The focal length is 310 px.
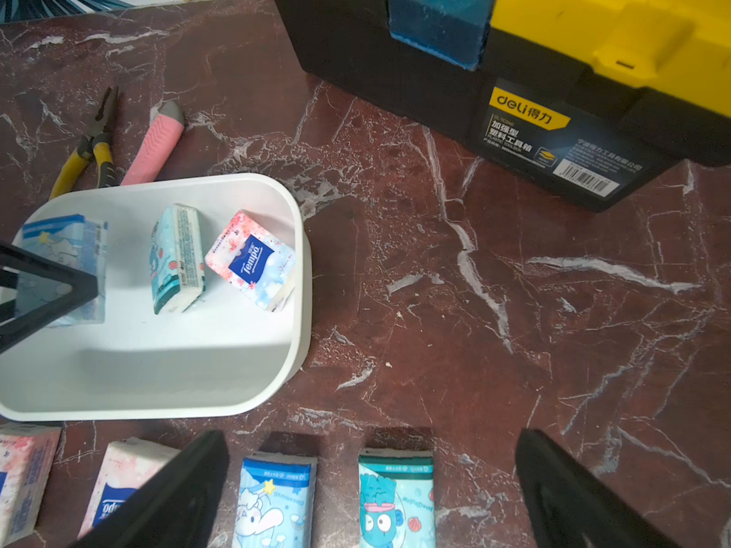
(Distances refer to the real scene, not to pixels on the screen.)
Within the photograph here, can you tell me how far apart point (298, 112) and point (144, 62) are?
0.22m

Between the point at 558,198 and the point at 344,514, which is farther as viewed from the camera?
the point at 558,198

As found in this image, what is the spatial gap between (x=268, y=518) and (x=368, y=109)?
0.34 m

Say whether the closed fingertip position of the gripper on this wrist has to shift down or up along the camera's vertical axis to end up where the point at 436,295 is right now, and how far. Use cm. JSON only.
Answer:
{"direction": "up", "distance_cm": 3.2}

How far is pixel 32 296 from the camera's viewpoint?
0.22m

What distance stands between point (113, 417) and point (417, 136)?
324 mm

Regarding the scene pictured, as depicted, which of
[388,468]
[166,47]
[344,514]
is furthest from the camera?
[166,47]

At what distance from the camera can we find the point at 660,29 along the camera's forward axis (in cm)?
13.2

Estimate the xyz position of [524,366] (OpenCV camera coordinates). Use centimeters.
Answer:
(12.7, 6.9, 24.5)

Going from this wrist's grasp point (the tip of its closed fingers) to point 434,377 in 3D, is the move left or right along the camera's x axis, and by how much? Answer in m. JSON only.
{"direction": "right", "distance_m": 0.054}

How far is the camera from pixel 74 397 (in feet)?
0.82

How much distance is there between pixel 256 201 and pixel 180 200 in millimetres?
64

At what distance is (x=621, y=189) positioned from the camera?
0.727ft

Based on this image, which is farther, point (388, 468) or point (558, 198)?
point (558, 198)

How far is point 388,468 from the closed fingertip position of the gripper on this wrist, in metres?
0.14

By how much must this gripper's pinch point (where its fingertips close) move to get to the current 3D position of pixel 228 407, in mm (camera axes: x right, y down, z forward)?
(-91, 31, 106)

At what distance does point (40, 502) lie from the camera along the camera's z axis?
267mm

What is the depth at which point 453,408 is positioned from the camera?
0.803 feet

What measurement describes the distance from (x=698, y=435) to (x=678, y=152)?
0.19 metres

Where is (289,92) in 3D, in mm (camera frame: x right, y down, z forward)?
(-83, -186, 337)

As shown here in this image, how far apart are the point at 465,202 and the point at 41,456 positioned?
0.42 meters

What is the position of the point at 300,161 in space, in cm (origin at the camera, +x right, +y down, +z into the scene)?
(-6.6, -10.8, 31.5)

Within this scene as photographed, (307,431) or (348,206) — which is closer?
(307,431)

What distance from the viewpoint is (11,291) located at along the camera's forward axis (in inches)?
9.12

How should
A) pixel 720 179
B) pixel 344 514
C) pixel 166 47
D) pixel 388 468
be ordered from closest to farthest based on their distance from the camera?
pixel 388 468 → pixel 344 514 → pixel 720 179 → pixel 166 47

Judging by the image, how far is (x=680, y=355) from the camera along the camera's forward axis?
0.764ft

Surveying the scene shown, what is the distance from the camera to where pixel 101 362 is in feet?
0.93
